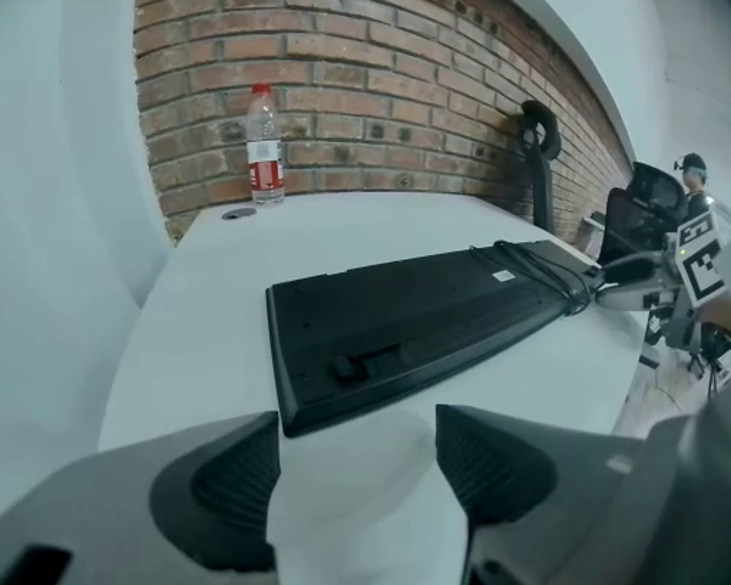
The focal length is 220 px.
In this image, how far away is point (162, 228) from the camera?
1.184 ft

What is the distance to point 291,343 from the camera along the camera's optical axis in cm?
12.9

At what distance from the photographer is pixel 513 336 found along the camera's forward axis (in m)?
0.159

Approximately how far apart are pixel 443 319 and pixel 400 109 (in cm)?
54.6

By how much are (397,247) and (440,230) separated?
0.399ft

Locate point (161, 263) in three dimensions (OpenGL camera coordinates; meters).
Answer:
(-0.429, 0.070, -0.351)

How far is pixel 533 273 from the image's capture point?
218 millimetres

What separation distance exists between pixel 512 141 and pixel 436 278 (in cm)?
81.3

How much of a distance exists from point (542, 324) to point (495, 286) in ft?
0.212

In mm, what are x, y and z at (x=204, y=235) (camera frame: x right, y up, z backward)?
(-250, 93, -286)

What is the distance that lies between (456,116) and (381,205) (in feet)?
1.269

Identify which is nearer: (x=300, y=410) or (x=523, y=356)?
(x=300, y=410)

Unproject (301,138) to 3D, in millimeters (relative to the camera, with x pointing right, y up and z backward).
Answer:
(-132, 335, -406)

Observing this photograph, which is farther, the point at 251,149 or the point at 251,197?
the point at 251,197

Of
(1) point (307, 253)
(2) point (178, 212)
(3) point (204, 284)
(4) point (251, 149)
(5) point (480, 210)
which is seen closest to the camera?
(3) point (204, 284)

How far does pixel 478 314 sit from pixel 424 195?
509mm

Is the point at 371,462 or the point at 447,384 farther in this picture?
the point at 447,384

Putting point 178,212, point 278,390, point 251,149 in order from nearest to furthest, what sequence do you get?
point 278,390 → point 251,149 → point 178,212

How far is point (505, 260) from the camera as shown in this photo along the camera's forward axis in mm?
233

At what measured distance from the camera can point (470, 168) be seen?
618 mm

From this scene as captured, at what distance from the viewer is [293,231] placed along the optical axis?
0.306 metres

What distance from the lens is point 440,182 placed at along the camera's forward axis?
1.998 ft

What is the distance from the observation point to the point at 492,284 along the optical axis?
0.194m
